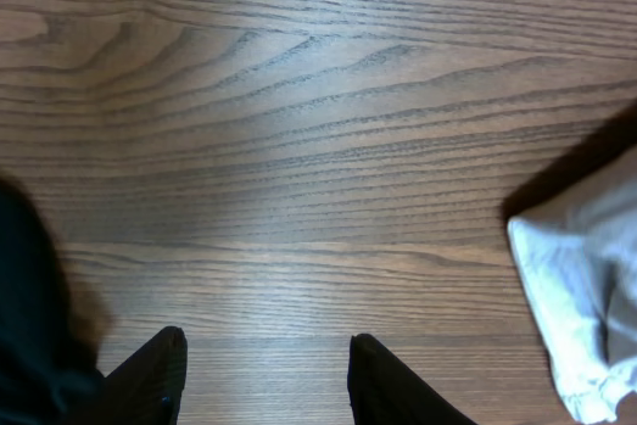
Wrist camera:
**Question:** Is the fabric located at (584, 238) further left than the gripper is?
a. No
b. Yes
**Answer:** a.

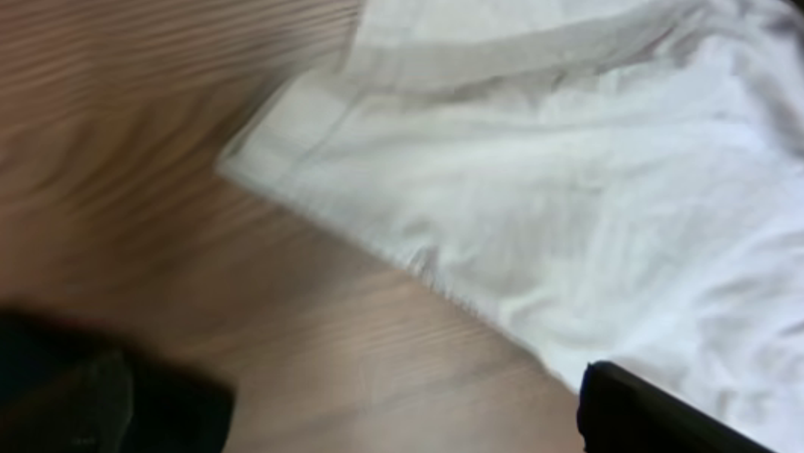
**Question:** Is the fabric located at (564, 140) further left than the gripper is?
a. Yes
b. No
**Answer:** b.

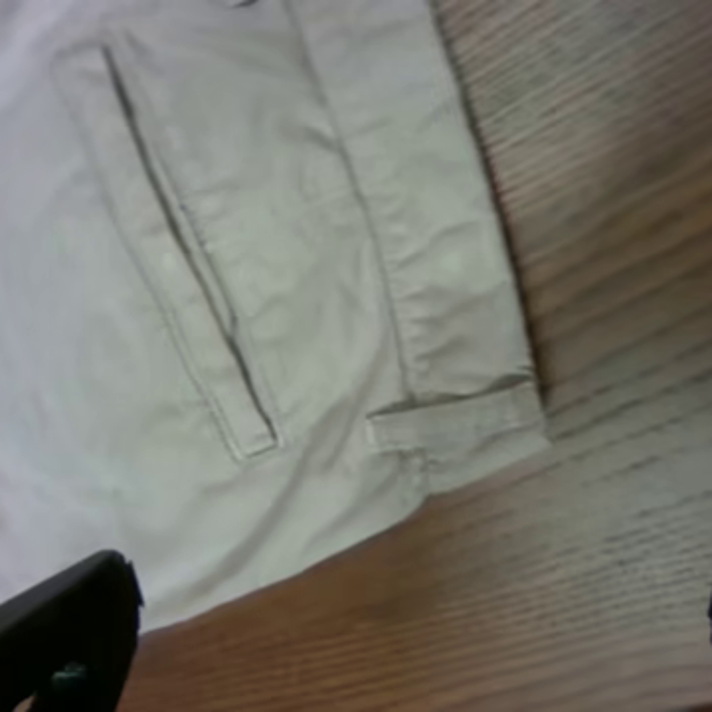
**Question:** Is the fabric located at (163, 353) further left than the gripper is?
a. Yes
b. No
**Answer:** a.

